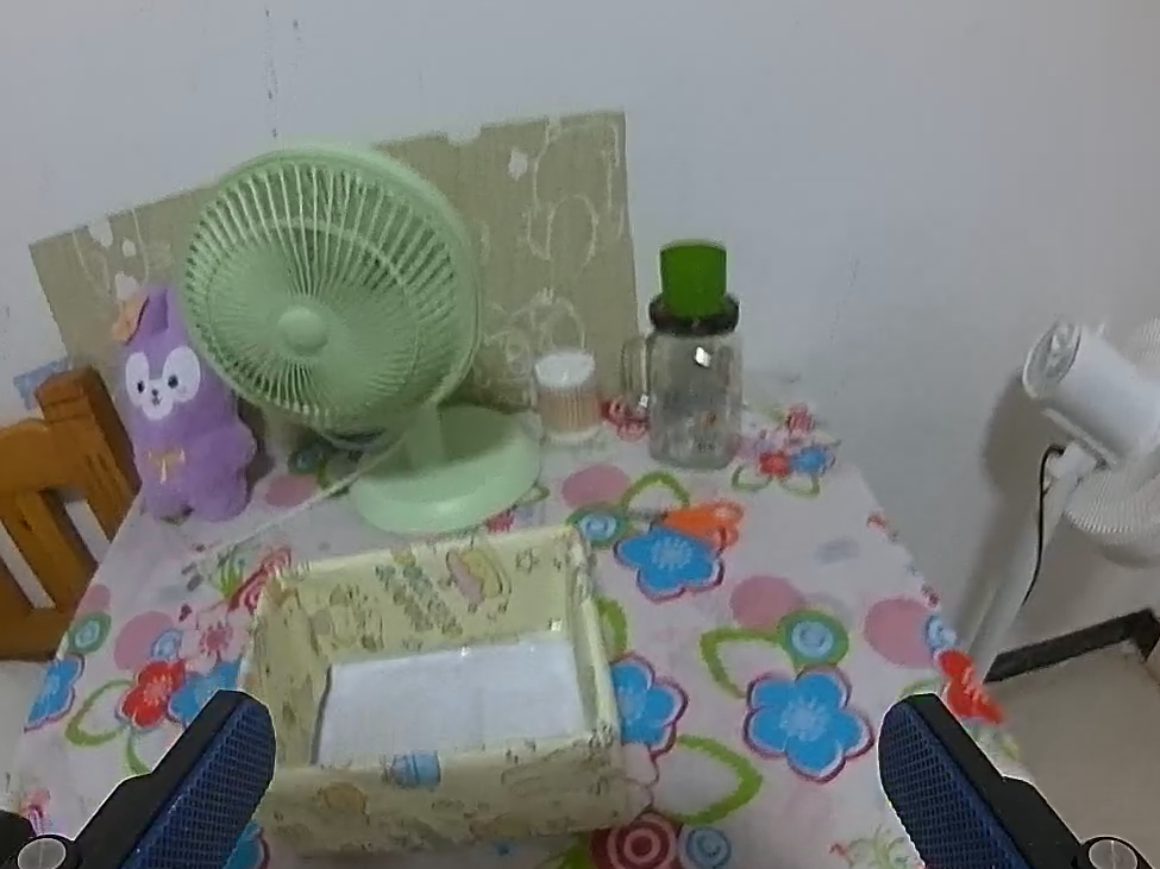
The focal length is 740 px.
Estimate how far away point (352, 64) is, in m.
0.517
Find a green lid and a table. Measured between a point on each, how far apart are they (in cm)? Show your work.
Green lid: at (694, 277), depth ≈ 52.4 cm
Table: at (806, 818), depth ≈ 36.1 cm
Offset across the image ≈ 34.1 cm
Depth offset = 52.4 − 36.1 = 16.3 cm
Distance = √(offset across the image² + depth offset²) = √(34.1² + 16.3²) = 37.8 cm
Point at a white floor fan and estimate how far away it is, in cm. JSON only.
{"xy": [1141, 424], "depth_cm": 57.6}
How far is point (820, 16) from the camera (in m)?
0.519
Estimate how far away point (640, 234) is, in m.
0.639
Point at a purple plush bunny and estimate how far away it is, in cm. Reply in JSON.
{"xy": [181, 415], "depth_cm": 58.6}
